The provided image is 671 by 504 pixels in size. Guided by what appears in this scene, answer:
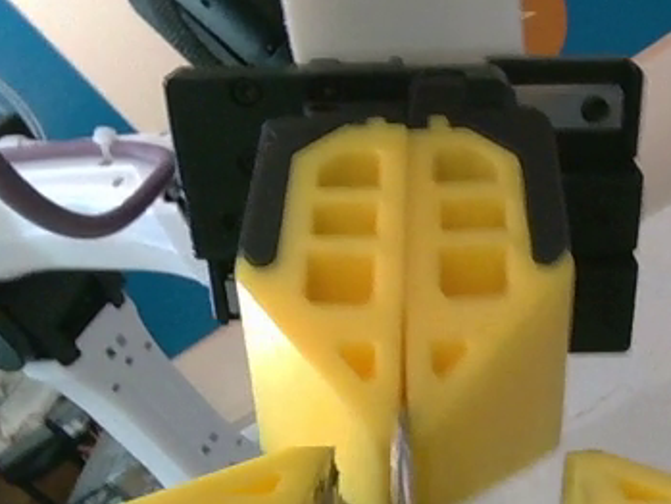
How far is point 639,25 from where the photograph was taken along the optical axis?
27.51 inches

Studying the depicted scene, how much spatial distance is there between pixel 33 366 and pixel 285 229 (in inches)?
16.11

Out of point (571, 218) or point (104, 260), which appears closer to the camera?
point (571, 218)

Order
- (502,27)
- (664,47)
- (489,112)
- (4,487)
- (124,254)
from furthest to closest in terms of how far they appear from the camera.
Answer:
(4,487) > (664,47) > (124,254) > (502,27) > (489,112)

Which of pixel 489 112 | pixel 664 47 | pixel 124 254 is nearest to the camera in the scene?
pixel 489 112

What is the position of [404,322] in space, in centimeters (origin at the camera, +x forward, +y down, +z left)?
(10.5, 1.0, -1.0)

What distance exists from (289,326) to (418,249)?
23 mm

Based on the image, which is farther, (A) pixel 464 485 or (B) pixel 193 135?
(B) pixel 193 135

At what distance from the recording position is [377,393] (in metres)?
0.10

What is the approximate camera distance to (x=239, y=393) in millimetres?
983

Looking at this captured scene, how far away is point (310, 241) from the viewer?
116 mm

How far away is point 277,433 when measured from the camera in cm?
11.5

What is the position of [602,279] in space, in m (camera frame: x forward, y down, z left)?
(0.164, 0.006, -0.060)

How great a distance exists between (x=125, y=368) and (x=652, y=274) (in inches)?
17.94

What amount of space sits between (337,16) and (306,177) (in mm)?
49

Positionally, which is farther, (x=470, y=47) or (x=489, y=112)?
(x=470, y=47)

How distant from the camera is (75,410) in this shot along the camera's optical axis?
145.8 cm

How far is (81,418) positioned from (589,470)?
148.0cm

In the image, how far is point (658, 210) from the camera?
0.80 m

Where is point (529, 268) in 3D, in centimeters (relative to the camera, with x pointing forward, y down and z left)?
(10.7, 0.2, -2.8)

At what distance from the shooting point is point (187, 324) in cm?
93.6

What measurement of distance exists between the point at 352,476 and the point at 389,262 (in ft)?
0.10

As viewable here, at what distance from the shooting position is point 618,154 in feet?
0.53
